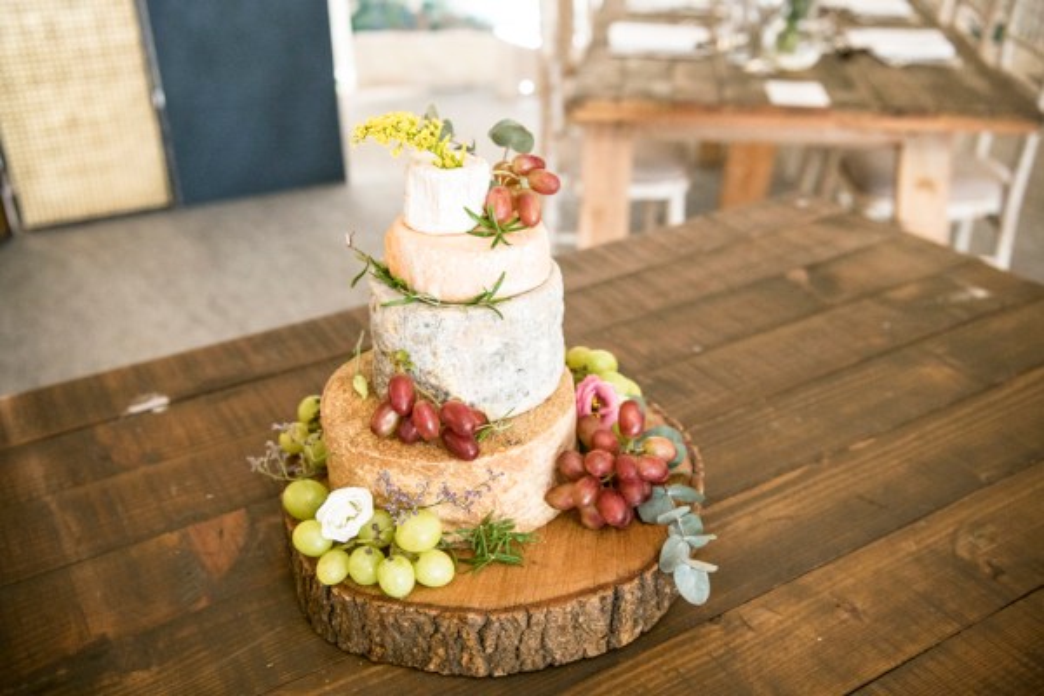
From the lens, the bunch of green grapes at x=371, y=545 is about 1.008 m away.
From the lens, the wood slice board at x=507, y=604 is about 0.977 m away.
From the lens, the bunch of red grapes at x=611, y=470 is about 1.038 m away.
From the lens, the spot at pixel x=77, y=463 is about 1.168 m away.
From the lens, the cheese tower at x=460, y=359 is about 1.005 m away.
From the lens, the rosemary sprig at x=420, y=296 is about 0.994 m away.
